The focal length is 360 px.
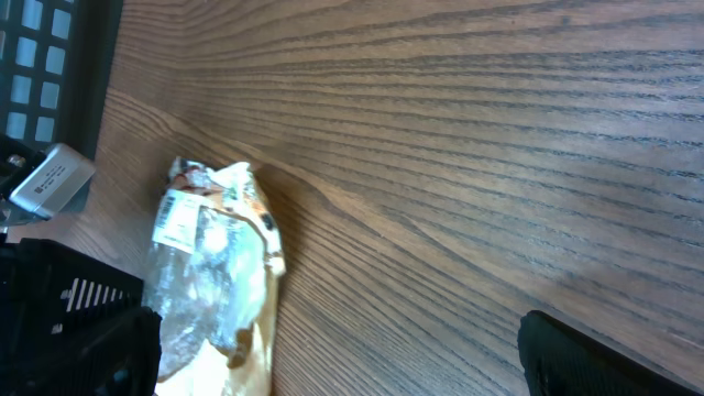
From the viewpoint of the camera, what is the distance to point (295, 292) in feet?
0.730

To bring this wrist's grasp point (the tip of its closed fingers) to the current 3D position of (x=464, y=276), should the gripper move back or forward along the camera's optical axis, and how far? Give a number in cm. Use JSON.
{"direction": "forward", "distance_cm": 6.7}

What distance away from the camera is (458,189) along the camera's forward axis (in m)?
0.166

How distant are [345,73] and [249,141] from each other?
0.300 feet

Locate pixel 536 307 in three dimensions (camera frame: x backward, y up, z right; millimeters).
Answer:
(-144, -45, 76)

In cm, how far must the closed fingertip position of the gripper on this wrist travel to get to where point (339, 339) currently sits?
11.6

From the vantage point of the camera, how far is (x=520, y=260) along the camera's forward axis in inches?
5.84

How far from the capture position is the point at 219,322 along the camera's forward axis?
0.732 ft

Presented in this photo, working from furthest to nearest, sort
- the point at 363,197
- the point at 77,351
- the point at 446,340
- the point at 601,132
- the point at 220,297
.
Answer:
the point at 220,297
the point at 363,197
the point at 446,340
the point at 601,132
the point at 77,351

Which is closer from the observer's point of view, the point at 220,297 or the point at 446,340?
the point at 446,340

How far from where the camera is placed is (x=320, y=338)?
8.25 inches

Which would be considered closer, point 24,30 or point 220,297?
point 220,297

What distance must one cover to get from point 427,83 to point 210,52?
20.0 centimetres

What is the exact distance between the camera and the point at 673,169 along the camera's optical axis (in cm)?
12.2

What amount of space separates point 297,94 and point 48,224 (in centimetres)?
51.4

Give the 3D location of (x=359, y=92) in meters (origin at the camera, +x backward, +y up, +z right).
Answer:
(-0.202, 0.058, 0.006)

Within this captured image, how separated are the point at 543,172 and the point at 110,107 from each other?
1.472 ft

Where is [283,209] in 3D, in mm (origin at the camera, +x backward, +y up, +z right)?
(-233, -9, -43)

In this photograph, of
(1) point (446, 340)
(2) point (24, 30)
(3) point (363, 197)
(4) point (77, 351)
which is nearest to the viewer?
(4) point (77, 351)

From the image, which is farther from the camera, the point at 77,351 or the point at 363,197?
the point at 363,197

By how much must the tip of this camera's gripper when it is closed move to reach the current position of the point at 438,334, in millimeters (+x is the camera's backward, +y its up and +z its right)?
(-73, -31, 42)

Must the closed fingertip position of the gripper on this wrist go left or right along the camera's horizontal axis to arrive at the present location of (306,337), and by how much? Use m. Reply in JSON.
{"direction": "left", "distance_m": 0.026}

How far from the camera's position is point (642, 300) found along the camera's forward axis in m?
0.125

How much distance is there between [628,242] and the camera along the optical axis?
0.128 meters

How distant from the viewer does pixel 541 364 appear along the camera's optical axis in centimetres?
8.4

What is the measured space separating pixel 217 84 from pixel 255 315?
0.181m

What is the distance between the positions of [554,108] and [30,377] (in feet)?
0.571
